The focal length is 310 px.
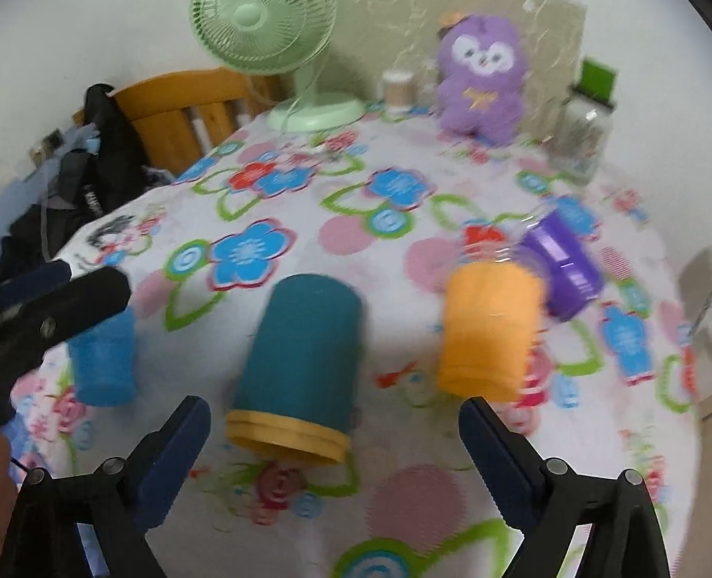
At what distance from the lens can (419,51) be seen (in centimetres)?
42.2

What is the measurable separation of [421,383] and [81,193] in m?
0.97

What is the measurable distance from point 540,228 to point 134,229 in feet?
1.45

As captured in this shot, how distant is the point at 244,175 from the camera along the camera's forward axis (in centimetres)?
37.6

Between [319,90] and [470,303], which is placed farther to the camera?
[319,90]

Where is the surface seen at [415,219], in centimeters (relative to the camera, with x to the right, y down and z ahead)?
(5.8, -6.8, 29.9)

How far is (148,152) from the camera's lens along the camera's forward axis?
77.5cm

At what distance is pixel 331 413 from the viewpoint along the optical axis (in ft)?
0.49

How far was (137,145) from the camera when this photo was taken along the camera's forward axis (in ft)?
2.42

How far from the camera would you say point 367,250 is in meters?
0.28

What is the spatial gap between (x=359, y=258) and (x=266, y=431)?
170 millimetres

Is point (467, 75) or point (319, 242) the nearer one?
point (319, 242)

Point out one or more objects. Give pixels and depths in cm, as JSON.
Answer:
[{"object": "purple cup", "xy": [567, 263], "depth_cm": 19.2}, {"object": "teal cup", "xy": [301, 361], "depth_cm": 15.6}, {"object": "blue cup", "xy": [103, 359], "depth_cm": 16.4}, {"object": "orange cup", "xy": [490, 329], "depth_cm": 16.0}]

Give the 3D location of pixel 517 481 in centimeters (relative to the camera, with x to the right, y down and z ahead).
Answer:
(4.6, 5.1, 6.6)

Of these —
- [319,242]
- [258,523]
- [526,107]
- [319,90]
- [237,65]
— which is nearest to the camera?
[258,523]

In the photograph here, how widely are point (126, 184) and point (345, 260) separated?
2.853ft

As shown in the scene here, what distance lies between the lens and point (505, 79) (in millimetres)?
339

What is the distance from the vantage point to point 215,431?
0.591 feet
